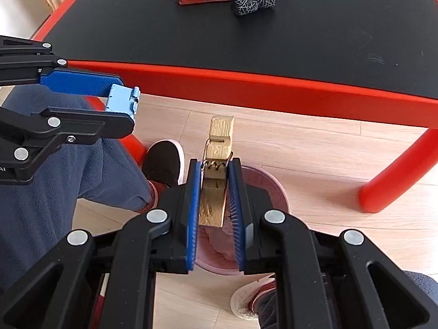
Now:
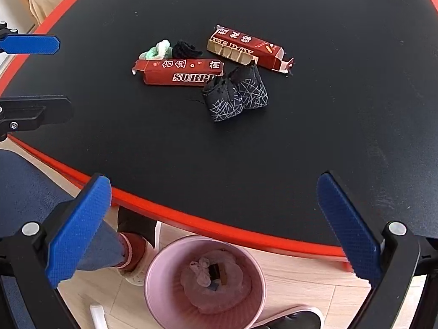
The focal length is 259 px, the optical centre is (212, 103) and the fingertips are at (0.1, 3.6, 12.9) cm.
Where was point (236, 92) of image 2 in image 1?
out of view
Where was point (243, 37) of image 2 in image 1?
out of view
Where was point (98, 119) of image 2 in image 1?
[144, 31]
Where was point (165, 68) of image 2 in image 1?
out of view
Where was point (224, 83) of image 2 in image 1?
out of view
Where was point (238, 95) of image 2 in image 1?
out of view
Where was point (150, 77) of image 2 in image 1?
out of view
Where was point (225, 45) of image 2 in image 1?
out of view
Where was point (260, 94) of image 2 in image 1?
out of view
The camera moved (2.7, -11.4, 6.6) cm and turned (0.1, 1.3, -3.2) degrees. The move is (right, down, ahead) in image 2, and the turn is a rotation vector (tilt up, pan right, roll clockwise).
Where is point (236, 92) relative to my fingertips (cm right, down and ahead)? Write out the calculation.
Match in image 1: out of view, so can't triangulate
Estimated depth ≈ 21.4 cm
Right of the camera = (x - centre x) · depth / focal length = (236 - 212) · 21.4 / 259 = 2.0 cm
Down from the camera = (y - centre y) · depth / focal length = (92 - 103) · 21.4 / 259 = -0.9 cm
Offset = (right, down, depth) - fingertips = (2.0, -0.9, 21.4) - (0.1, 3.6, 12.9) = (1.9, -4.5, 8.5) cm
If I closed now, would that point be between the fingertips? no
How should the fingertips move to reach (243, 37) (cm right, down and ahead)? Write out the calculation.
Match in image 1: out of view, so can't triangulate
Estimated depth ≈ 26.6 cm
Right of the camera ≈ 3.3 cm
Down from the camera ≈ -7.0 cm
Offset = (right, down, depth) - fingertips = (3.3, -7.0, 26.6) - (0.1, 3.6, 12.9) = (3.2, -10.6, 13.7) cm
If I closed now, would that point be between the fingertips? no
